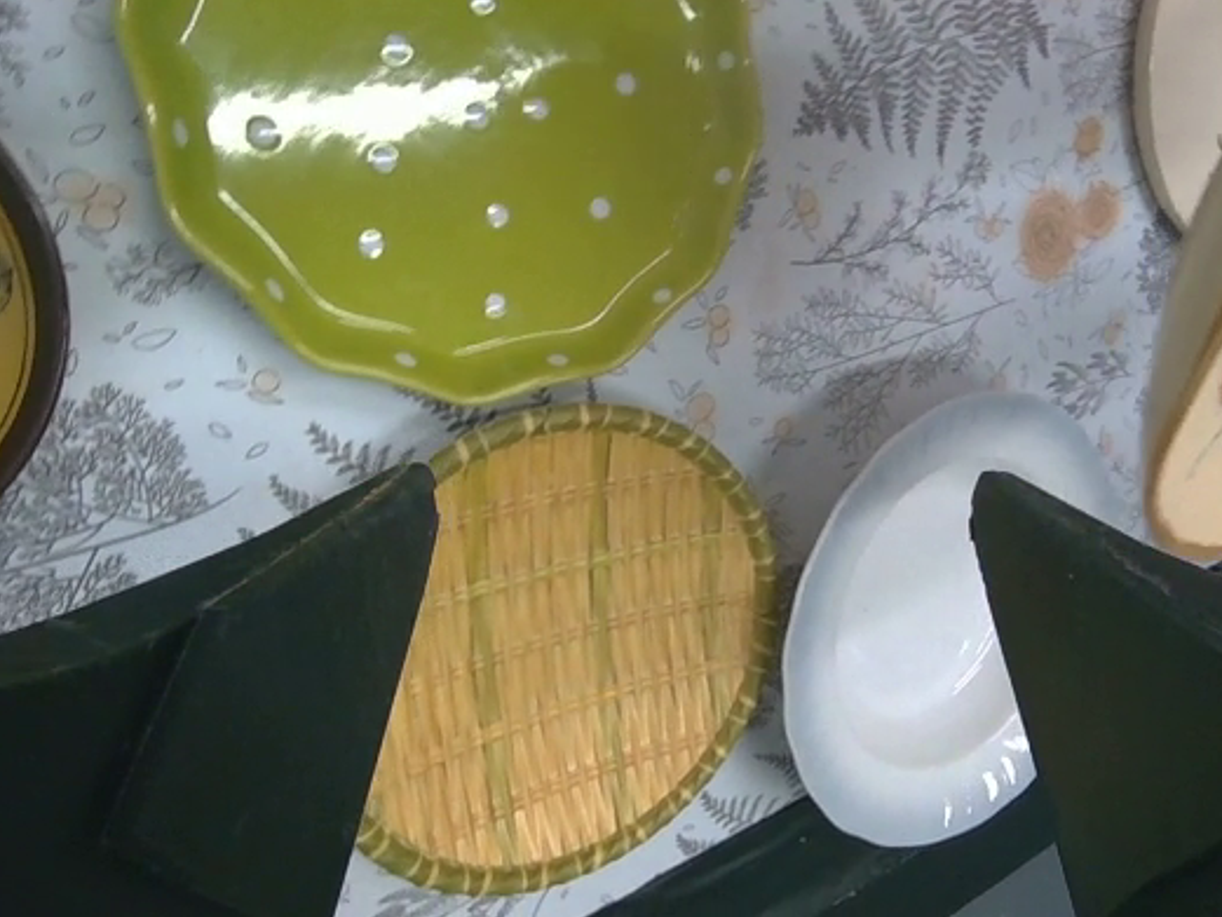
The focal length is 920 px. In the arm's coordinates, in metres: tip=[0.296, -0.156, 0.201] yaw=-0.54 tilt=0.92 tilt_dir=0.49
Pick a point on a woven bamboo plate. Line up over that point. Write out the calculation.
Woven bamboo plate: at (596, 636)
Where the gripper would land: (418, 380)
Gap right in the picture ≈ 0.067 m
Gap up in the picture ≈ -0.103 m
Picture right, in the arm's axes = (cos(yaw), sin(yaw)) = (cos(-0.54), sin(-0.54)) = (0.858, -0.514)
Picture up, in the arm's axes = (-sin(yaw), cos(yaw)) = (0.514, 0.858)
Move = gap right × picture right + gap up × picture up = 0.067 × (0.858, -0.514) + (-0.103) × (0.514, 0.858) = (0.005, -0.123) m
New position = tip + move = (0.296, -0.156) + (0.005, -0.123) = (0.301, -0.279) m
Length of the move = √(0.005² + (-0.123)²) = 0.123 m
Lined up before the move (within 0.02 m)? 0.123 ≥ 0.02, so no
